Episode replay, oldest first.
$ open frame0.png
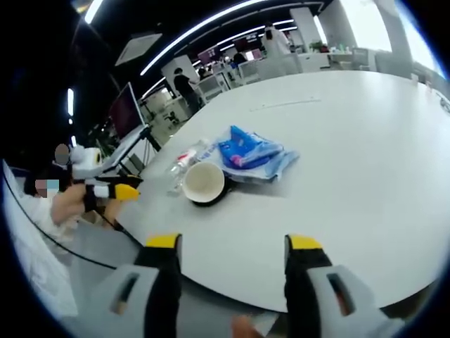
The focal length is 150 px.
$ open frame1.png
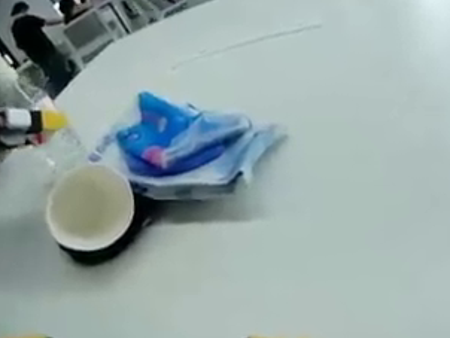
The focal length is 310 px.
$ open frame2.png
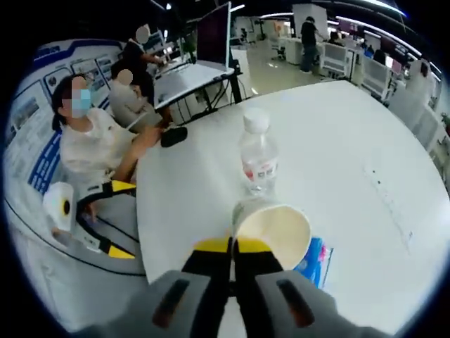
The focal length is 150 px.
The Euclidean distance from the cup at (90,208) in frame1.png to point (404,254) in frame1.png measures 24.7 centimetres.
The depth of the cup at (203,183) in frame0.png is 27.0 centimetres.
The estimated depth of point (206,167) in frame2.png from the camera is 36.4 centimetres.
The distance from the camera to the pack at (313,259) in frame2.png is 16.0 centimetres.
